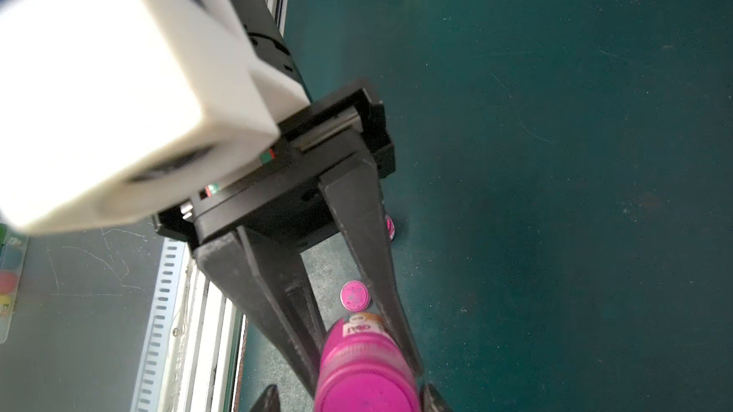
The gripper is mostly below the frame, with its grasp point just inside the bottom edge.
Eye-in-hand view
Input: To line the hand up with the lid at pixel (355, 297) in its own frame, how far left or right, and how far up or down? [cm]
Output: It's 1.3cm to the right and 11.1cm down.
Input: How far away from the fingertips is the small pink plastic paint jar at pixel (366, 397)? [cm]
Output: 2.0cm in a straight line.
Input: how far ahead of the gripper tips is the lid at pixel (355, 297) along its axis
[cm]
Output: Around 20.0cm forward.
